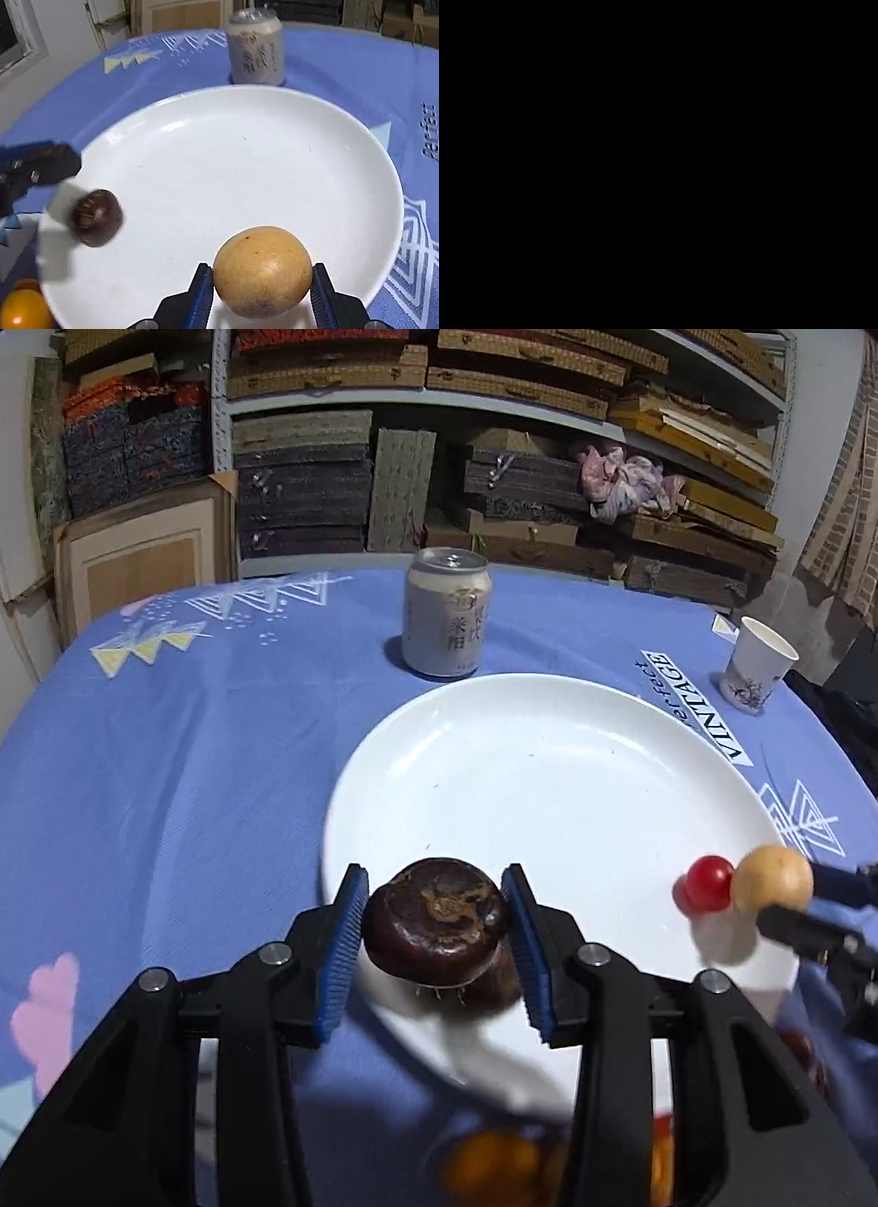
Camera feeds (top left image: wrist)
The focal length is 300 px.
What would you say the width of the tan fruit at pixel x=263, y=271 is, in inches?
about 1.5in

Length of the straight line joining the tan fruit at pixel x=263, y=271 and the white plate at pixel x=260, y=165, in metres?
about 0.146m

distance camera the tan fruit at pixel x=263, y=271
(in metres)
about 0.106m

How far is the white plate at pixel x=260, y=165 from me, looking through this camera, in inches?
about 9.6in

